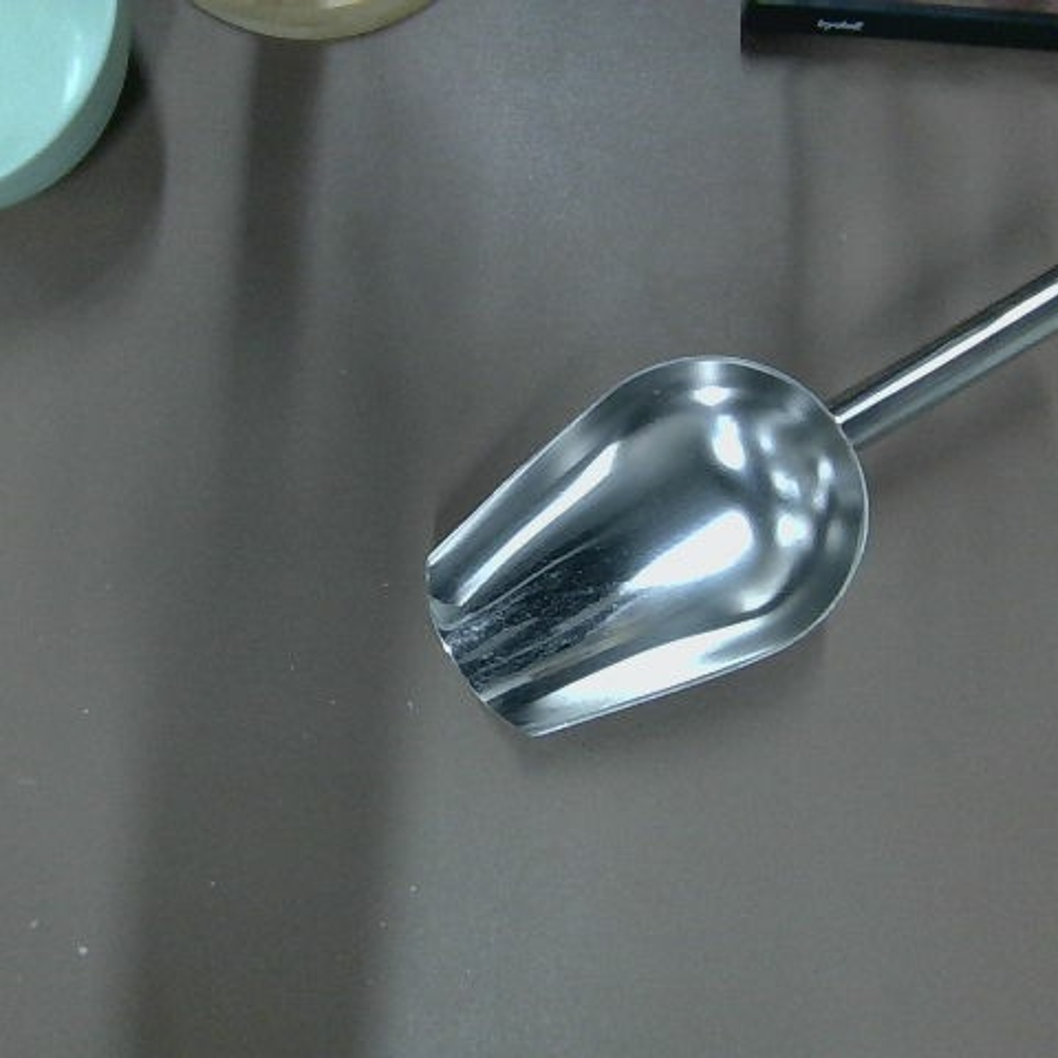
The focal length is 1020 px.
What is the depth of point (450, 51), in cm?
36.5
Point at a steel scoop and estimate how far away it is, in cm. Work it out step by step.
Position in the image: (682, 534)
Edges: (747, 362), (836, 599)
Span in the image = √((836 − 747)² + (599 − 362)²) = 253 px
Real span ≈ 7.8 cm
Distance from the camera = focal length × real span ÷ span in the image = 1020 × 7.8 ÷ 253 = 31.4 cm
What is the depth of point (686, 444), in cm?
32.7
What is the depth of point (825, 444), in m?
0.31
